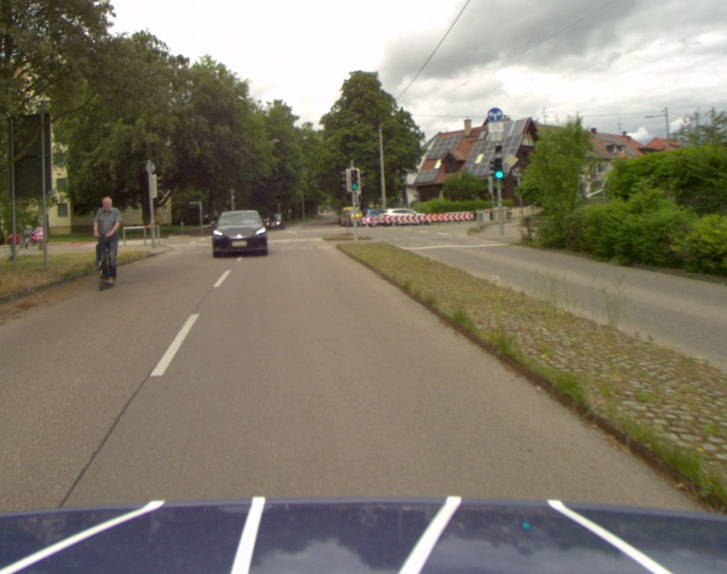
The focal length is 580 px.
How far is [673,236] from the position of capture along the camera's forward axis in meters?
12.7

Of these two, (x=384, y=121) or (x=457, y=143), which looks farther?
(x=384, y=121)

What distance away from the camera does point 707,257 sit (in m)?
11.6

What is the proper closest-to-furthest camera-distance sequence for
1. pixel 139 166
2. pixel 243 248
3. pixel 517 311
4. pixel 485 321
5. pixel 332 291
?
pixel 485 321, pixel 517 311, pixel 332 291, pixel 243 248, pixel 139 166

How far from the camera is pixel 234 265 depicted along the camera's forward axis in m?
16.1

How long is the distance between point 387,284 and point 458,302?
8.19ft

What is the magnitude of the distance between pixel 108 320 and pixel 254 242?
969 cm

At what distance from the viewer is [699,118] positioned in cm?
4703

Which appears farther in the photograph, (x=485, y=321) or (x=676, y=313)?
(x=676, y=313)

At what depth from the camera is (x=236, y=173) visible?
53.9 meters

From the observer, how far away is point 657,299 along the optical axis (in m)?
10.4

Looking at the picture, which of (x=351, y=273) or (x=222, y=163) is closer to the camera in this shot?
(x=351, y=273)

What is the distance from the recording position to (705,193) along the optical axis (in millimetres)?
17413

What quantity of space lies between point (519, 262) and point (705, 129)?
3921 centimetres

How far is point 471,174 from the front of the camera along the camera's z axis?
5378 cm

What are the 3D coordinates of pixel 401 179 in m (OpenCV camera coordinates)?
(4.22, -13.78, 74.56)

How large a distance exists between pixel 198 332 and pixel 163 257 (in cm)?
1363

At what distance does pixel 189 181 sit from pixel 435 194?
80.0 ft

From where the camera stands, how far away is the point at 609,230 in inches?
566

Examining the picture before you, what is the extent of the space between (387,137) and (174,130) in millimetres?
30298

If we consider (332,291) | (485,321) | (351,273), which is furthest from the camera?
(351,273)

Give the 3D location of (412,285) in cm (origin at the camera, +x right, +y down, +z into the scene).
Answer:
(79, -7, 1121)

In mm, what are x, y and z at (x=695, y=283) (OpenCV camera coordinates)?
(5896, -176, 11986)
